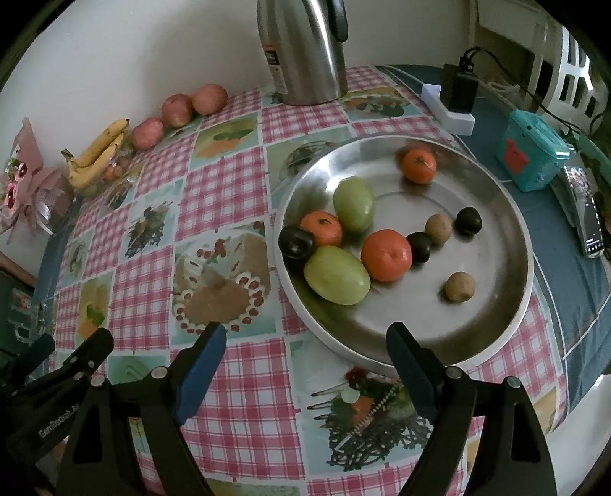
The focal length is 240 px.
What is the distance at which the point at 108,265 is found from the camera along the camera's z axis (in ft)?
0.895

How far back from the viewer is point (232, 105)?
38.6 cm

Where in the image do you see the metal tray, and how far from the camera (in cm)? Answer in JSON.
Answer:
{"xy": [477, 336], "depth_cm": 13.8}

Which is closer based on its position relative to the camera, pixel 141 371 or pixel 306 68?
pixel 141 371

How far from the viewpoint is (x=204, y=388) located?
77 mm

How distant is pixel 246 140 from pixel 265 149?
4.6 cm

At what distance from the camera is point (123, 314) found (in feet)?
0.750

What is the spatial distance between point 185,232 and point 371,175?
0.224m

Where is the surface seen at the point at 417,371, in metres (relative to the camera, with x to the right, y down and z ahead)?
(0.041, 0.039, 0.071)

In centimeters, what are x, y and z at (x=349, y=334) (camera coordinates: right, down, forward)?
(3.3, 5.2, 16.3)

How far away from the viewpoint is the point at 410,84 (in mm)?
316

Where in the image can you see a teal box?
(533, 155)

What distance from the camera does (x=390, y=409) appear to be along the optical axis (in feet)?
0.469

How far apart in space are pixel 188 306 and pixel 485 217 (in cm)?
31.8

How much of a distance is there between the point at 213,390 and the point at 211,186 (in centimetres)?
24.3

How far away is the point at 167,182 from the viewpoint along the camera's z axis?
1.024 feet

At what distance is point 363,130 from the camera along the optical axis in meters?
0.271

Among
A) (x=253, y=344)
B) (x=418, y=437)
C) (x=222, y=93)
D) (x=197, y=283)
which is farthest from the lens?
(x=222, y=93)

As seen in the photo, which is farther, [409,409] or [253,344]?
[253,344]
